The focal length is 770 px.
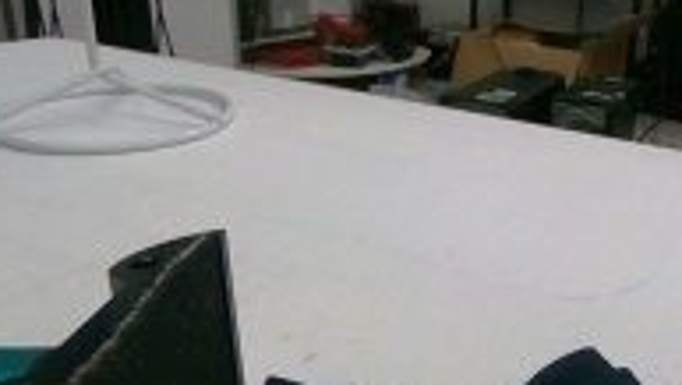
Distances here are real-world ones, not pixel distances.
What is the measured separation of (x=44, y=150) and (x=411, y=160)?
0.627ft

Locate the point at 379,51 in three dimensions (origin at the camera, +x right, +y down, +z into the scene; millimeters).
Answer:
(180, -603, 3354)

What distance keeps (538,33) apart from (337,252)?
2.966m

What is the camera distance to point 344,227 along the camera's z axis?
0.335 metres

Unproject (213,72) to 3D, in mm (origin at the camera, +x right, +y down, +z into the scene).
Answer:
(-94, -92, 624)

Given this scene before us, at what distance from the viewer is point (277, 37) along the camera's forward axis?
3.377 metres

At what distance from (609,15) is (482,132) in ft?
10.147

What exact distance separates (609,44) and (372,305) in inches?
106.01

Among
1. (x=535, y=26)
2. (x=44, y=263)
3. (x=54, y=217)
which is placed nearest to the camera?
(x=44, y=263)

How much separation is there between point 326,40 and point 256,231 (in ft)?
9.965

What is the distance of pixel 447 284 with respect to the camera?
284mm

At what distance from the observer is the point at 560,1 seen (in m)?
3.414

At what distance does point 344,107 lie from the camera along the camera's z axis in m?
0.519

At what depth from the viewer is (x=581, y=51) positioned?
2.621m

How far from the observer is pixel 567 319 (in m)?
0.255

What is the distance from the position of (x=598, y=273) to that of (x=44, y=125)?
340 millimetres

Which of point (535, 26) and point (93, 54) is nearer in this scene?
point (93, 54)

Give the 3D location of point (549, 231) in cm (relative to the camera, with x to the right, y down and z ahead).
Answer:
(9.1, 1.7, 32.4)

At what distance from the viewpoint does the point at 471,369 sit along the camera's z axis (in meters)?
0.232

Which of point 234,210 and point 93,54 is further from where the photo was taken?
point 93,54

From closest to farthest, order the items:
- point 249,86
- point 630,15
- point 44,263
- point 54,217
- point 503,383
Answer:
1. point 503,383
2. point 44,263
3. point 54,217
4. point 249,86
5. point 630,15

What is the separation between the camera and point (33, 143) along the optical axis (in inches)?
17.15
